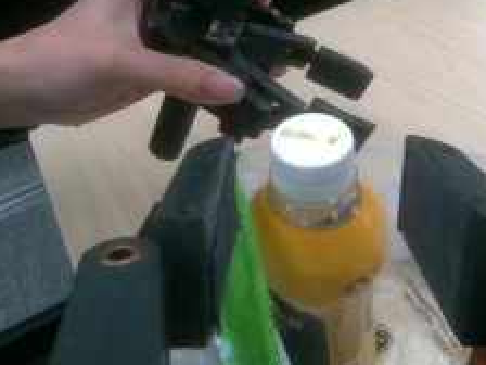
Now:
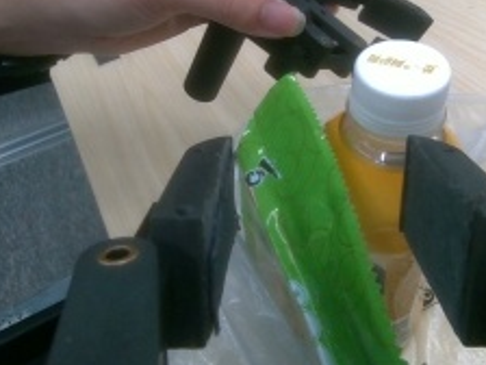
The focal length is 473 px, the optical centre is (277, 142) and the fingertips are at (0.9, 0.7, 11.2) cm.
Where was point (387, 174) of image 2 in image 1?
[313, 234]
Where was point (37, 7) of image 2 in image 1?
[3, 88]
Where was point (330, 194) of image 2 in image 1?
[246, 255]
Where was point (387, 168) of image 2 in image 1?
[313, 228]
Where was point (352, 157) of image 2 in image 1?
[278, 221]
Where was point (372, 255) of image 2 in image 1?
[299, 307]
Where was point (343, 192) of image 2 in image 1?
[256, 255]
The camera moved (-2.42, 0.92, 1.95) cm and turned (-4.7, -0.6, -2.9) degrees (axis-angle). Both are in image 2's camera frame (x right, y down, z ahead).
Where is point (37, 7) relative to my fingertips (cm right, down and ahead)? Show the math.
In image 1: (3, 88)
Lens distortion: small
Corrected for the turn = (3, 88) rotated by (4.7, 0.6, 2.9) degrees = (10, 35)
Disparity in y = 35 - 7 = 28 px
Pixels from centre = 35 - 142 = -107 px
Depth = (focal length * move down - pixels from centre * move ahead) / disparity = (473 * 0.92 - (-107) * 1.95) / 28 = (435.16 - (-208.65)) / 28 = 643.81 / 28 = 23.0 cm
Right of the camera = (x - centre x) * depth / focal length = (37 - 277) * 23.0 / 473 = -11.7 cm
Down from the camera = (y - centre y) * depth / focal length = (7 - 142) * 23.0 / 473 = -6.6 cm
Offset = (right, down, depth) - fingertips = (-11.7, -6.6, 23.0) - (0.9, 0.7, 11.2) = (-12.6, -7.3, 11.8) cm
Between the fingers? no
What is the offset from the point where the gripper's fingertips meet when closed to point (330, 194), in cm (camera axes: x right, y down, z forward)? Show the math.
In image 1: (246, 255)
Lens distortion: small
Corrected for the turn = (246, 255) rotated by (4.7, 0.6, 2.9) degrees = (247, 213)
Disparity in x = 247 - 330 = -83 px
Pixels from centre = 247 - 277 = -30 px
Depth = (focal length * move right - pixels from centre * move ahead) / disparity = (473 * (-2.42) - (-30) * 1.95) / (-83) = (-1144.66 - (-58.5)) / (-83) = -1086.16 / (-83) = 13.1 cm
Right of the camera = (x - centre x) * depth / focal length = (330 - 277) * 13.1 / 473 = 1.5 cm
Down from the camera = (y - centre y) * depth / focal length = (194 - 142) * 13.1 / 473 = 1.4 cm
Offset = (right, down, depth) - fingertips = (1.5, 1.4, 13.1) - (0.9, 0.7, 11.2) = (0.6, 0.7, 1.9) cm
Between the fingers? maybe
